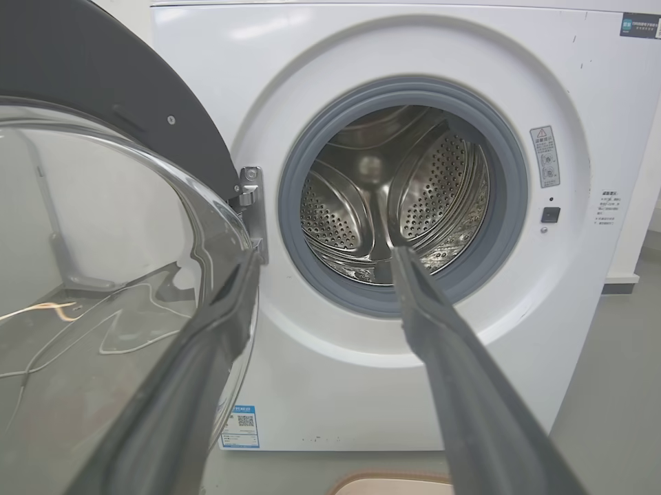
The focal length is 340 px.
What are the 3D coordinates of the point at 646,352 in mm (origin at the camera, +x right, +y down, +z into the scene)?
(872, 291, 907)

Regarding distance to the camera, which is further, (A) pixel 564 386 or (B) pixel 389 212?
(B) pixel 389 212

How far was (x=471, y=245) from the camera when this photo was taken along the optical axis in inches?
21.30

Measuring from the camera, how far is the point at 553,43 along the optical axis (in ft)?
1.225

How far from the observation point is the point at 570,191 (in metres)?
0.459

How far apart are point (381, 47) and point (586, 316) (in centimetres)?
49.9

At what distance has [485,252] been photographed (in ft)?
1.675

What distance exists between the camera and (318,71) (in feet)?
1.323

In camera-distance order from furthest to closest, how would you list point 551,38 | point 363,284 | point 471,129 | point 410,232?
point 410,232
point 363,284
point 471,129
point 551,38

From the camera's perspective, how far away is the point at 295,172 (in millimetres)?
454

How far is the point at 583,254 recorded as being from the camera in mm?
477

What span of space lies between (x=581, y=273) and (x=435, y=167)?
0.407 meters

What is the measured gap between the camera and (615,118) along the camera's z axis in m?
0.404

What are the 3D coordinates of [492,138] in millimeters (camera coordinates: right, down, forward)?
(210, -141, 432)

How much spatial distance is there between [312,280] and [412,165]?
450mm

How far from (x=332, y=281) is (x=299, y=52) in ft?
1.034

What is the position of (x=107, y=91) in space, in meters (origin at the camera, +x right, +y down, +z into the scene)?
(-0.168, -0.118, 0.250)

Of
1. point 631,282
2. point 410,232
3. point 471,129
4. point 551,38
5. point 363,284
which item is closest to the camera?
point 551,38

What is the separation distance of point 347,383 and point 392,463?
215 mm

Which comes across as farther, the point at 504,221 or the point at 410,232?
the point at 410,232

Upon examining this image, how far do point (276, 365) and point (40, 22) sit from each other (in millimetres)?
503

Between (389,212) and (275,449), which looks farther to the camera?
(389,212)

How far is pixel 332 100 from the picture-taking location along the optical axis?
16.47 inches
